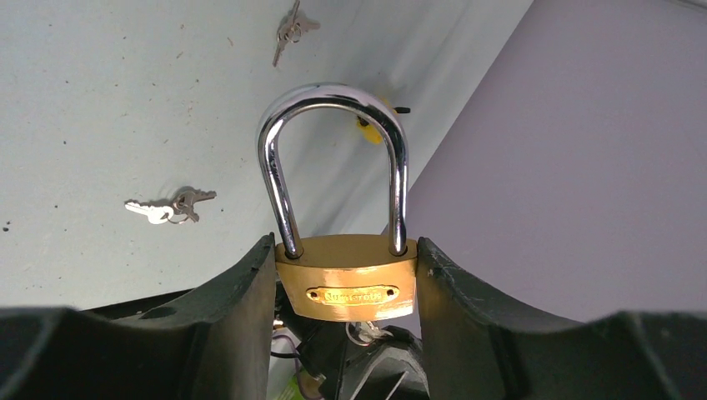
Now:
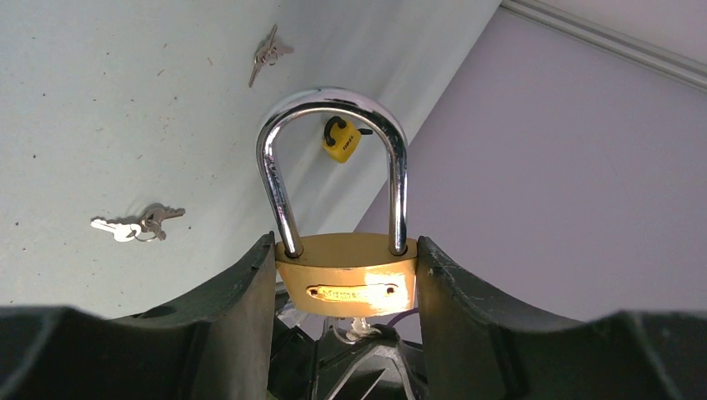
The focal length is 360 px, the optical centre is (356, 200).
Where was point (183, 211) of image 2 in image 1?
[214, 193]
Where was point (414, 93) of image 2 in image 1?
[457, 68]
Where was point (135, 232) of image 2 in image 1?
[168, 214]
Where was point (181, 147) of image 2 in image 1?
[207, 131]
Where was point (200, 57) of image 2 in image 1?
[219, 38]
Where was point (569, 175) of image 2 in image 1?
[635, 153]
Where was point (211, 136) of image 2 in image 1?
[237, 118]
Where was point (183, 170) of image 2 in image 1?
[211, 153]
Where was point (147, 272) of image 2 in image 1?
[183, 253]
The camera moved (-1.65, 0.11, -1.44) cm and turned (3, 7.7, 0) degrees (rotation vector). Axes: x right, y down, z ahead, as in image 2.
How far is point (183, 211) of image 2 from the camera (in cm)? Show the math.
Same point in image 1: (214, 193)
Lens distortion: small
Without the rotation = (214, 193) rotated by (-3, -7.7, 0) degrees = (155, 212)
Parallax in x = 155 − 183 = -28 px
Pixels from centre = 155 − 356 = -201 px
Depth = (focal length × move right − pixels from centre × move ahead) / parallax = (360 × (-1.65) − (-201) × (-1.44)) / (-28) = (-594 − 289.44) / (-28) = -883.44 / (-28) = 31.6 cm
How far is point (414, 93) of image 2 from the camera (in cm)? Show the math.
Same point in image 1: (457, 68)
Lens distortion: small
Without the rotation = (457, 68) rotated by (-3, -7.7, 0) degrees = (405, 92)
Parallax in x = 405 − 414 = -9 px, too small to triangulate
Estimated depth ≈ 62.1 cm
